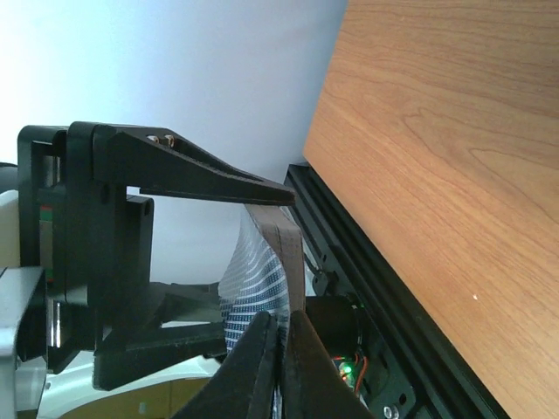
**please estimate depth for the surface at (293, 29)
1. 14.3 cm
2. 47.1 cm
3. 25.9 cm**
2. 47.1 cm

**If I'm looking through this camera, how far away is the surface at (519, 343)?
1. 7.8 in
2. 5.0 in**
1. 7.8 in

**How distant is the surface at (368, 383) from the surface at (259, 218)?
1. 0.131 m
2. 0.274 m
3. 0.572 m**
2. 0.274 m

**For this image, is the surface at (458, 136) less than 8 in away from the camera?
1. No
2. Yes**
1. No

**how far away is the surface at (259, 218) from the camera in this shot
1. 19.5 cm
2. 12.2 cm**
2. 12.2 cm

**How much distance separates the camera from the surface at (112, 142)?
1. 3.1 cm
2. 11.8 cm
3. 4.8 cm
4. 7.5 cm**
2. 11.8 cm

